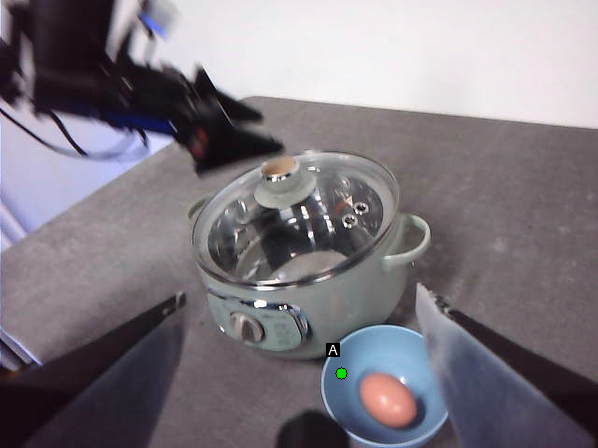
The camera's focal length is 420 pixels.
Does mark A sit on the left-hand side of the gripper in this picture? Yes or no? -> no
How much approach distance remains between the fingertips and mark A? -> 22.1 cm
